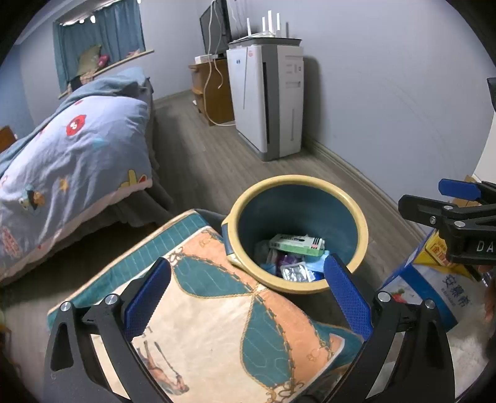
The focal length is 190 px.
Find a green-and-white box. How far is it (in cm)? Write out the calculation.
Location: (296, 244)
Edges: (269, 240), (325, 248)
Span in the image = √((325 - 269)² + (248 - 240)²) = 57 px
Physical span ≈ 13.9 cm
Depth = focal length · physical span / span in the image = 190 · 13.9 / 57 = 46.3 cm
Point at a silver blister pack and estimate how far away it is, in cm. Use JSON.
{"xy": [296, 274], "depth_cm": 42.8}
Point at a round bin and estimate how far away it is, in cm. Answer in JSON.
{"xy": [356, 216], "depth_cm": 32.3}
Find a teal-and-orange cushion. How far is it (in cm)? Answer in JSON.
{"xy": [217, 325], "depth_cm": 24.1}
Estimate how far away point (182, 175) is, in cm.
91.4
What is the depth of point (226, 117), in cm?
131.9
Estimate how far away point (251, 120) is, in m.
0.865
